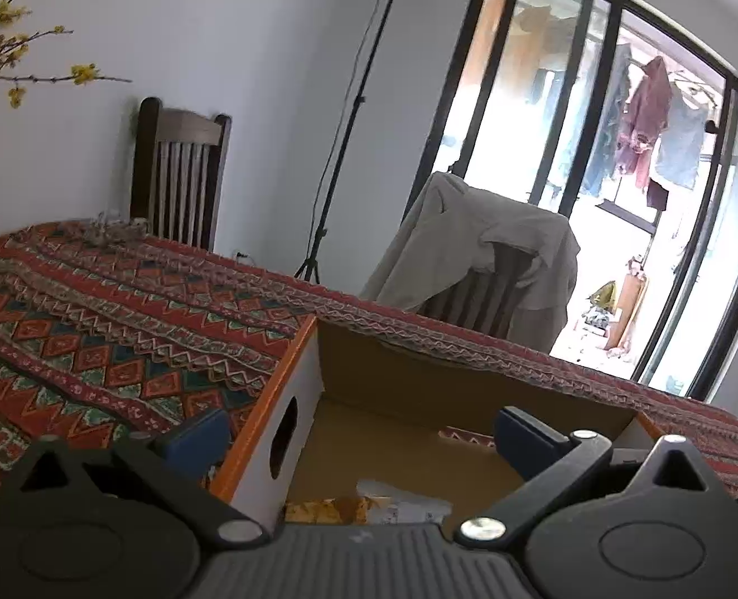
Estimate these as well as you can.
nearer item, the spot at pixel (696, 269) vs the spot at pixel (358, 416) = spot at pixel (358, 416)
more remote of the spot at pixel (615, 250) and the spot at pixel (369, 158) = spot at pixel (615, 250)
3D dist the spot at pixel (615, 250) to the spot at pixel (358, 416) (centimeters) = 386
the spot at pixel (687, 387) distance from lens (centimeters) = 216
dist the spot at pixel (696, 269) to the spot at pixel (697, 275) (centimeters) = 4
